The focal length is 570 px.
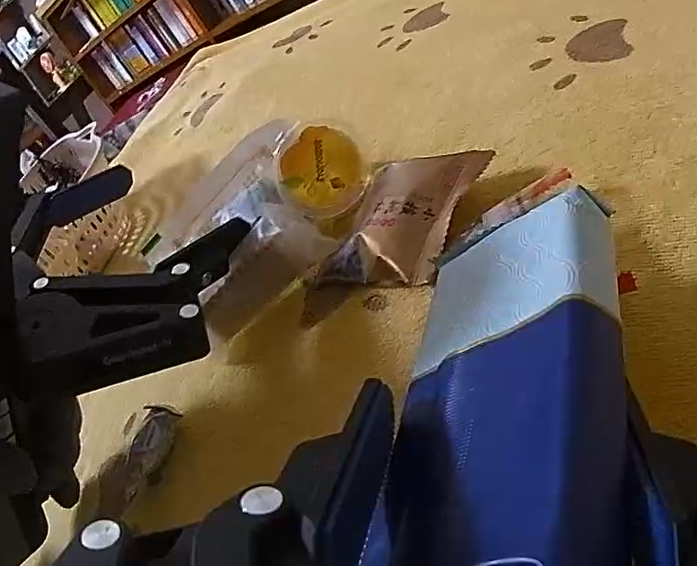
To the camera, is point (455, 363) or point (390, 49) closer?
point (455, 363)

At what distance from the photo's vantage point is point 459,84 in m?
0.296

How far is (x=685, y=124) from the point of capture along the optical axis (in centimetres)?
18.5

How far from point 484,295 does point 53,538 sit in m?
0.276

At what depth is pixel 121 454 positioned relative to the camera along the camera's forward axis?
270 millimetres

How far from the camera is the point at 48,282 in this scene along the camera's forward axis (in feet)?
0.680

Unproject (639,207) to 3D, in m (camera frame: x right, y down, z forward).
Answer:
(0.101, -0.026, 0.177)

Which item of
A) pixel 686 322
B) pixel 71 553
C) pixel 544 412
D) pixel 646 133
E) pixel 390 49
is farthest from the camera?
pixel 390 49

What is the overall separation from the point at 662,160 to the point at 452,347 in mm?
122

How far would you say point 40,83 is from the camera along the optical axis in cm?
244.9

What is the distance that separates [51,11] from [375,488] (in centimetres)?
260.2

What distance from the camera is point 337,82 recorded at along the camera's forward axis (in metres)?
0.388

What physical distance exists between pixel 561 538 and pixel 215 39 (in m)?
2.087

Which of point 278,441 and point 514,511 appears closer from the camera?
point 514,511

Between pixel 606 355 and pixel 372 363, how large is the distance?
11.6 cm

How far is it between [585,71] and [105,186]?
26.1 cm

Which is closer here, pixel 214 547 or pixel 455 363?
pixel 214 547

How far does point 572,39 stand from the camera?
0.864 ft

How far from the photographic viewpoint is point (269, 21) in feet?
6.129

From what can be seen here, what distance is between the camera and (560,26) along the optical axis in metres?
0.279

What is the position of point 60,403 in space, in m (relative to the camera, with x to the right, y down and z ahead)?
(-0.117, 0.047, 0.199)

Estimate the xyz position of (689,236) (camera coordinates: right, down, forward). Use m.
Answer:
(0.109, -0.014, 0.158)

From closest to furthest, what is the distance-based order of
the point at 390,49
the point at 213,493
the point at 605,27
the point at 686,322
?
the point at 686,322 → the point at 213,493 → the point at 605,27 → the point at 390,49
